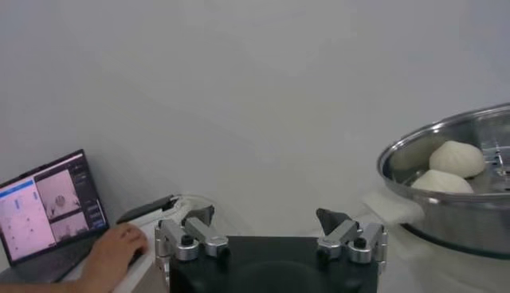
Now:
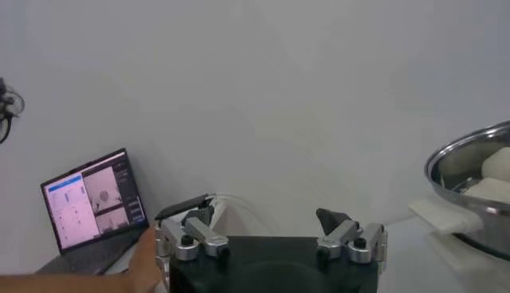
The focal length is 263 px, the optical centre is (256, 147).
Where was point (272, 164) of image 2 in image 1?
[237, 163]
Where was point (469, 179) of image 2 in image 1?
[418, 173]
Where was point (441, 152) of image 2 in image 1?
[392, 147]
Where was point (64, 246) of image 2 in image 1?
[14, 257]
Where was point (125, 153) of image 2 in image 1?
[83, 154]
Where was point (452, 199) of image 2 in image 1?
[400, 192]
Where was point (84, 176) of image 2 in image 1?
[36, 180]
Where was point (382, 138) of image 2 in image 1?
[343, 135]
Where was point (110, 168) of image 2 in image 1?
[66, 171]
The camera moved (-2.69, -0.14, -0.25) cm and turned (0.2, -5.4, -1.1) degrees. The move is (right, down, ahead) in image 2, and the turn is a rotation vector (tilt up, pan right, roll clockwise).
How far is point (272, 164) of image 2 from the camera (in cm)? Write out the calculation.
Match in image 1: (237, 163)
Lens distortion: small
Without the rotation = (237, 163) rotated by (-0.2, 5.4, 1.1) degrees = (262, 164)
Shift in x = 262 - 272 = -10 px
Pixels from centre = 262 - 256 = 6 px
Depth = (focal length × move right - pixels from centre × move ahead) / shift = (263 × (-2.69) - 6 × (-0.25)) / (-10) = (-707.47 - (-1.5)) / (-10) = -705.97 / (-10) = 70.6 cm
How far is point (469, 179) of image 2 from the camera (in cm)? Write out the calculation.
Match in image 1: (418, 173)
Lens distortion: small
Without the rotation = (418, 173) rotated by (-0.2, 5.4, 1.1) degrees = (454, 179)
Shift in x = 454 - 469 = -15 px
Pixels from centre = 454 - 256 = 198 px
Depth = (focal length × move right - pixels from centre × move ahead) / shift = (263 × (-2.69) - 198 × (-0.25)) / (-15) = (-707.47 - (-49.5)) / (-15) = -657.97 / (-15) = 43.9 cm
